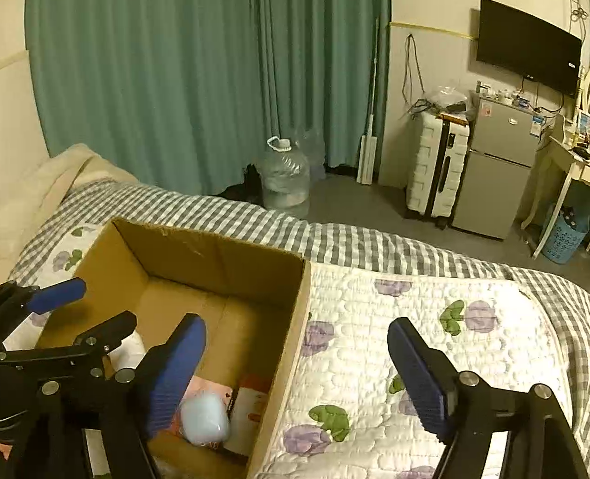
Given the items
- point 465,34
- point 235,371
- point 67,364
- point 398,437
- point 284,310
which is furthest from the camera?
point 465,34

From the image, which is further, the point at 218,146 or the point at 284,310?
the point at 218,146

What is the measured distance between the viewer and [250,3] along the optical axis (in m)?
1.454

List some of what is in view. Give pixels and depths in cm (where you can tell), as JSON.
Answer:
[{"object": "water jug", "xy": [286, 176]}, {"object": "checked blanket", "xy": [368, 251], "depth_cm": 37.0}, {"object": "floral quilt", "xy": [491, 352], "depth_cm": 22.6}, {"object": "pale blue earbud case", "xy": [204, 420], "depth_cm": 19.9}, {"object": "open cardboard box", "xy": [224, 255], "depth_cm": 26.1}]

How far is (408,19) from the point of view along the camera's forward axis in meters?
1.267

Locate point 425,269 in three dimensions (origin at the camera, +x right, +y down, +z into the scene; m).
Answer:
(0.167, 0.038, 0.340)

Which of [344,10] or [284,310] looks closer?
[284,310]

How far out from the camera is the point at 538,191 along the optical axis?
1.333 m

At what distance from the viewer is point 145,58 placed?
0.978 meters

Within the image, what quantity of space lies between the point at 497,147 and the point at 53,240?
1748 mm

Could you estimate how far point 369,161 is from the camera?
6.342 ft

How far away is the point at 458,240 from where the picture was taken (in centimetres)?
148.0

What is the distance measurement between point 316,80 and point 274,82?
319mm

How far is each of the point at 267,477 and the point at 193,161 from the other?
1560mm

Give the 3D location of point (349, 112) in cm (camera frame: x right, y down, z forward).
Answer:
(37.8, -89.5, 185.5)

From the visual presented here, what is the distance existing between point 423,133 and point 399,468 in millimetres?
1449

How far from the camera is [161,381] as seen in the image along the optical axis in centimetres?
7.3

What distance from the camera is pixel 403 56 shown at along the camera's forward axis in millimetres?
1420
